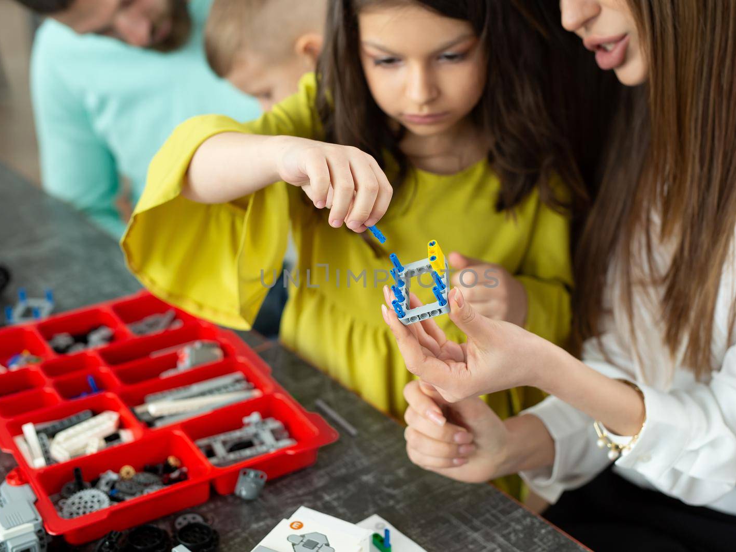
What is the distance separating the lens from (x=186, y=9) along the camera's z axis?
1.73 meters

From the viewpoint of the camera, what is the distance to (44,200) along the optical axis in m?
1.56

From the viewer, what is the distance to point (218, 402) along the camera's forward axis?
0.93 metres

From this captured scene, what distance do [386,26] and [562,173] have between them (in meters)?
0.32

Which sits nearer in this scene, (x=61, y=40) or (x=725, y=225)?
(x=725, y=225)

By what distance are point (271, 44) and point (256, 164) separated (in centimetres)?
78

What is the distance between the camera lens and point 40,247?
1.40 m

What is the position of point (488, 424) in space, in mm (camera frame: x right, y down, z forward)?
(131, 161, 863)

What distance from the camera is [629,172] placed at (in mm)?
998

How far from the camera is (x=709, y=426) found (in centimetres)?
85

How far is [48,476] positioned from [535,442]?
1.75 feet

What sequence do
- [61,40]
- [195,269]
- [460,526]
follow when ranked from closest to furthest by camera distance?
[460,526] → [195,269] → [61,40]

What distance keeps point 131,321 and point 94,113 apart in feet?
3.09

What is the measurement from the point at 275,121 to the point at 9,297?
1.89 ft

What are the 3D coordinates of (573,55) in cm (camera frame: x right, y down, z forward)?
(26, -27, 99)

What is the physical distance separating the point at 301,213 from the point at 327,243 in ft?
0.20

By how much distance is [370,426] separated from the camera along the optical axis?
3.09 ft

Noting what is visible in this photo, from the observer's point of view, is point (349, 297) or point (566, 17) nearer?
point (566, 17)

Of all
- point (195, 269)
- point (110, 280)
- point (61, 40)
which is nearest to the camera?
point (195, 269)

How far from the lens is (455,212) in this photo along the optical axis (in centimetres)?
102

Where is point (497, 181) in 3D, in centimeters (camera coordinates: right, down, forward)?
(17, -12, 102)

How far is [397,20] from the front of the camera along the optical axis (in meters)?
0.84

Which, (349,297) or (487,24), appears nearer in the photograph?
(487,24)
